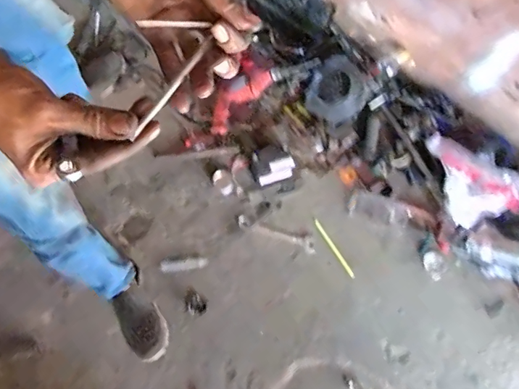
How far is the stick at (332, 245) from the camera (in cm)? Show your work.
Edges: (314, 219), (354, 278)
Real span ≈ 20.1 cm
Span in the image = √((354 - 314)² + (278 - 219)²) = 71 px
Focal length ≈ 450 px
Depth = focal length · real span / span in the image = 450 · 20.1 / 71 = 127.4 cm
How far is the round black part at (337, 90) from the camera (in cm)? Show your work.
Edges: (358, 68), (313, 114)
Real span ≈ 18.9 cm
Span in the image = √((358 - 313)² + (114 - 68)²) = 64 px
Depth = focal length · real span / span in the image = 450 · 18.9 / 64 = 132.9 cm
